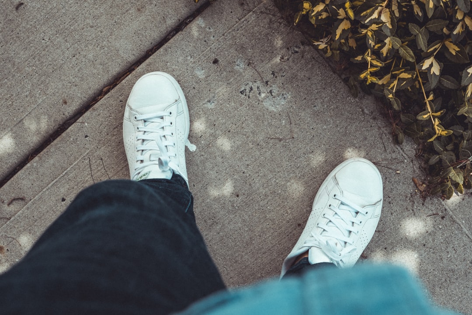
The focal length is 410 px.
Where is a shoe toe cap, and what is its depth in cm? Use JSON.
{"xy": [153, 91], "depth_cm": 72.0}
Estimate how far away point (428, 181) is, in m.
0.731
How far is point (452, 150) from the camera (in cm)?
68.7
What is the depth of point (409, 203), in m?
0.734
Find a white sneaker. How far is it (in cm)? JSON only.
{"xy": [341, 216], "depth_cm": 73.5}
